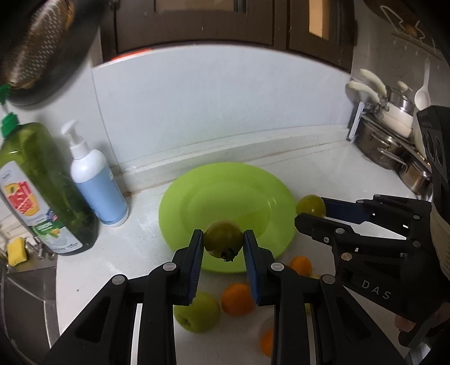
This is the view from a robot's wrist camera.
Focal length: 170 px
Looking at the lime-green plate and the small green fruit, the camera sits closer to the small green fruit.
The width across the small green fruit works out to 0.027 meters.
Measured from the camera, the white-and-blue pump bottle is 0.189 meters away.
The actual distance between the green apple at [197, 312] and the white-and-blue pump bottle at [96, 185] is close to 0.200 meters.
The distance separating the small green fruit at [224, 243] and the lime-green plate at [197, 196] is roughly 0.198 meters.
